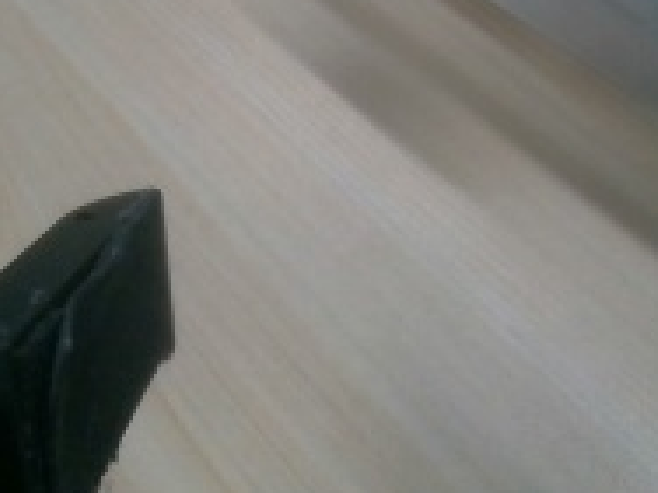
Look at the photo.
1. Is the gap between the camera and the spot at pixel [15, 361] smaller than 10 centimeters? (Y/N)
Y.
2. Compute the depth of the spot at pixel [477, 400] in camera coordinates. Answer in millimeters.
174 millimeters.
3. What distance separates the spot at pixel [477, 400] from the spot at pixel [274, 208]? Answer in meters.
0.072 meters.
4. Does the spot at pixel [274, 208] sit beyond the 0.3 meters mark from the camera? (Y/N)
N.
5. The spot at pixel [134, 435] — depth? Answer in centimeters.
17.9 centimeters.
